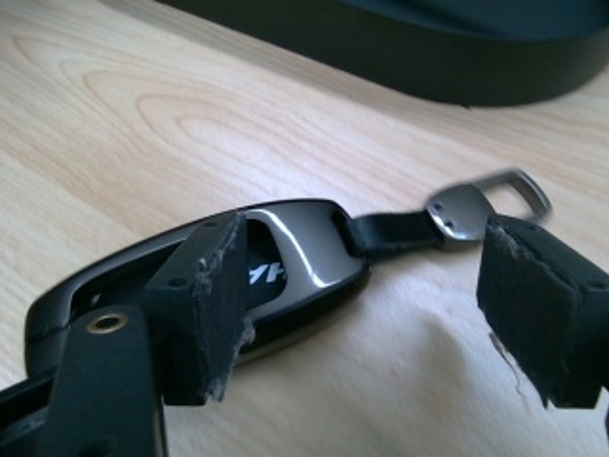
The depth of the black car key fob at [299, 261] is 10.9 centimetres.
Relative to the camera, the spot at pixel [372, 54] sits at a depth of 15.7 centimetres.
Seen from the camera, the spot at pixel [419, 355] lies at a depth of 11.1 centimetres.
The estimated depth of the spot at pixel [71, 183] from the camera is 14.6 centimetres.
